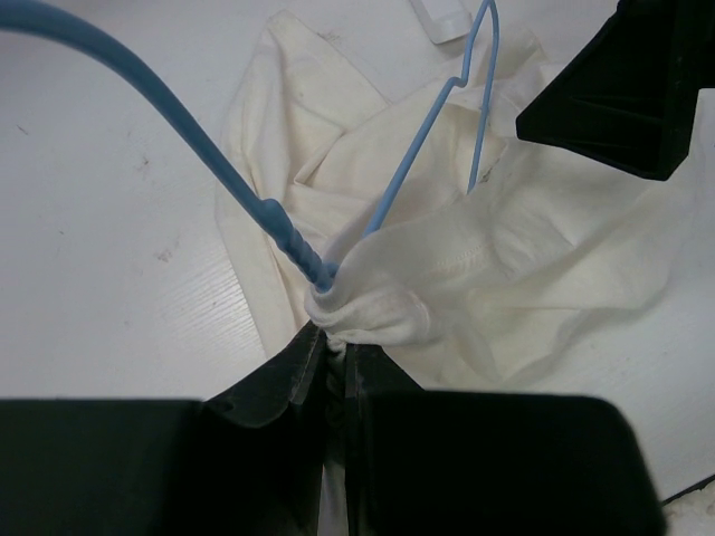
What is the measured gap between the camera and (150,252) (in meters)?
0.365

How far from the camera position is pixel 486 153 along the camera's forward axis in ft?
0.968

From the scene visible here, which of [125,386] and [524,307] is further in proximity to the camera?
[125,386]

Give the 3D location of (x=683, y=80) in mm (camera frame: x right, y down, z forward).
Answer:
(116, -68, 152)

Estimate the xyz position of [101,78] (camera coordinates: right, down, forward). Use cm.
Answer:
(-23.7, -18.5, 40.6)

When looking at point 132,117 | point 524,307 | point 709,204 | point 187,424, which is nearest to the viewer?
point 187,424

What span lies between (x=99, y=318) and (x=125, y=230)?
0.077 meters

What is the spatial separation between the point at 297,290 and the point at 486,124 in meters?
0.182

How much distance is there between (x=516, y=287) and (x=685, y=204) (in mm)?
131

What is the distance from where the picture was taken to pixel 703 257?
1.030 feet

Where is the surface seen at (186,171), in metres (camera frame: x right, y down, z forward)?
(-0.144, -0.090, 0.376)

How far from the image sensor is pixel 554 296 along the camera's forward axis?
0.285 m

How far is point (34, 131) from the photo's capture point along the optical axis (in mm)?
404

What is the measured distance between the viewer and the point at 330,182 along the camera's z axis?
1.127 ft

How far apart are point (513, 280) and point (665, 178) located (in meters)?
0.116

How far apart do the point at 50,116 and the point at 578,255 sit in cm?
46.5

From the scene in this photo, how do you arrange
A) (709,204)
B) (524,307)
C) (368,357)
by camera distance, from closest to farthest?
(368,357) < (524,307) < (709,204)

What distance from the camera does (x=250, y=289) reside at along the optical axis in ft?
1.125

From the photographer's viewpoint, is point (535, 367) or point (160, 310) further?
point (160, 310)

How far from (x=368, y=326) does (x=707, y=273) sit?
0.310 m

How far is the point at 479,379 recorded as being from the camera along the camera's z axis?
0.301 meters

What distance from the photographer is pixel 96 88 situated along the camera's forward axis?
40.5 cm
